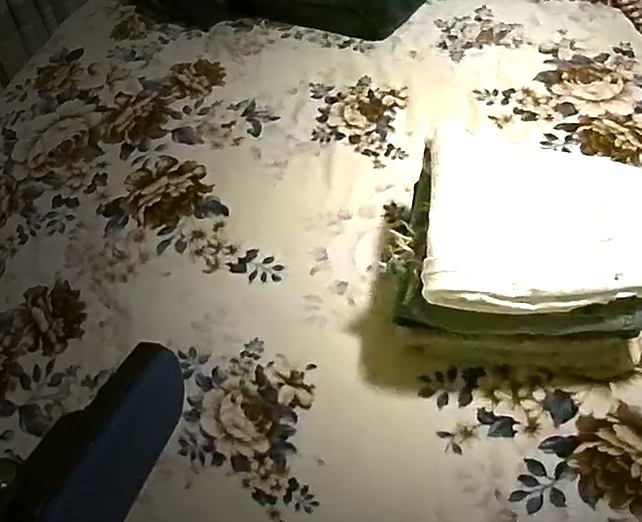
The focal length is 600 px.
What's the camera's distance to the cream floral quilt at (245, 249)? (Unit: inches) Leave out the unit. 34.6
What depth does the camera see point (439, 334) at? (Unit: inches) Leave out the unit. 28.6
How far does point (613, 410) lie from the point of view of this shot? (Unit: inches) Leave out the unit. 25.4
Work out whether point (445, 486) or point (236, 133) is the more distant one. point (236, 133)
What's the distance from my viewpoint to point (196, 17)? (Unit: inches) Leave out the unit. 49.7
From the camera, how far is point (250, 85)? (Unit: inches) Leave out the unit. 44.1
